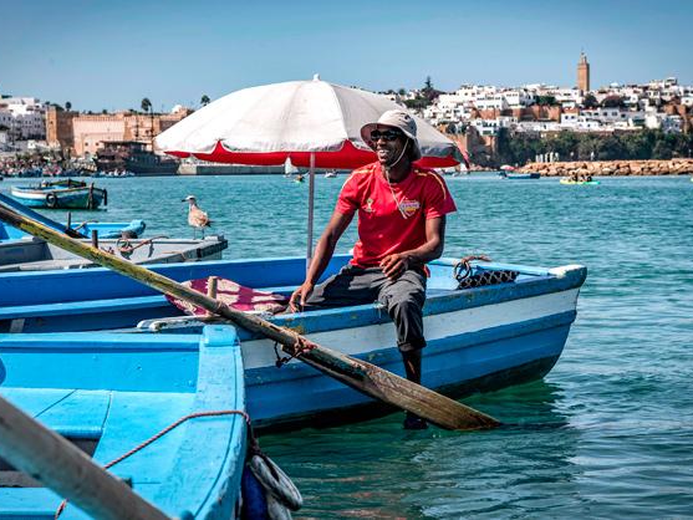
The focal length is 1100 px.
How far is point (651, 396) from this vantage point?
9287 millimetres

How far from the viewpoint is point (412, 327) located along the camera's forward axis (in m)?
6.83

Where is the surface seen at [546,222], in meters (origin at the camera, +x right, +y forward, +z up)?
(7.93, 43.73, 1.50)

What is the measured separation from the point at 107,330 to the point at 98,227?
9.21 m

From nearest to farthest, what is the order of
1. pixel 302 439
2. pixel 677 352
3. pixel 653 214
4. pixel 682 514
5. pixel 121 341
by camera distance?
pixel 121 341
pixel 682 514
pixel 302 439
pixel 677 352
pixel 653 214

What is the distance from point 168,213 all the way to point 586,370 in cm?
4466

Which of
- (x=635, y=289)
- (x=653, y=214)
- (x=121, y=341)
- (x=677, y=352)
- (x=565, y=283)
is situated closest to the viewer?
(x=121, y=341)

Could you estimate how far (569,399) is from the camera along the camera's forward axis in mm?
9111

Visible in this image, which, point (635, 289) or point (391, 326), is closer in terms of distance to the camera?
point (391, 326)

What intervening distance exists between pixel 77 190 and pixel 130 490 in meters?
46.5

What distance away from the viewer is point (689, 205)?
5931cm

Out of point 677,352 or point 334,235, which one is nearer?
point 334,235

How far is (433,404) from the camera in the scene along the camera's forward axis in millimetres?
6651

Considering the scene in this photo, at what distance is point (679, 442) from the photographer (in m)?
7.58

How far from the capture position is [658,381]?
994 centimetres

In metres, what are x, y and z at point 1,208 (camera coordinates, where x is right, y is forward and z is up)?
(-1.79, 5.71, 0.27)

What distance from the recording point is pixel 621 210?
53.2 metres

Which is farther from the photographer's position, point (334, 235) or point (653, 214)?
point (653, 214)

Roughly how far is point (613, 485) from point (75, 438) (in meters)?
3.78

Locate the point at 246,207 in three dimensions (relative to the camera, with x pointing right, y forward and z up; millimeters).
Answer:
(-5561, 61598, 2954)

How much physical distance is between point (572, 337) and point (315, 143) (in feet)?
19.5

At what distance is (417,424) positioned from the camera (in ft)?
24.1

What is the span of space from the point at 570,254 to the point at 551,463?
797 inches
